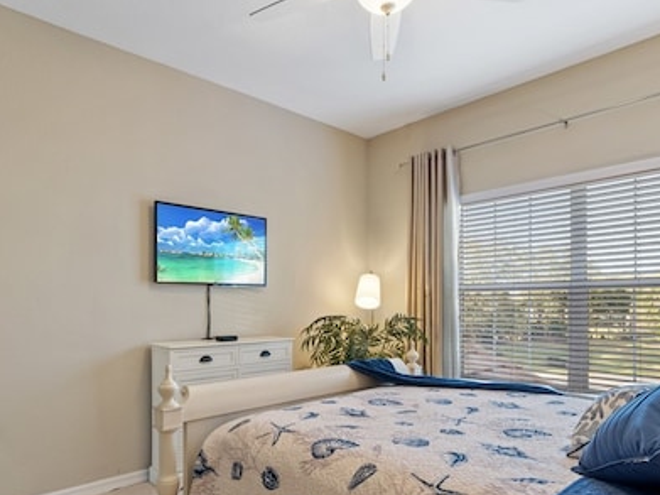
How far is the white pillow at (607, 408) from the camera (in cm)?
130.2
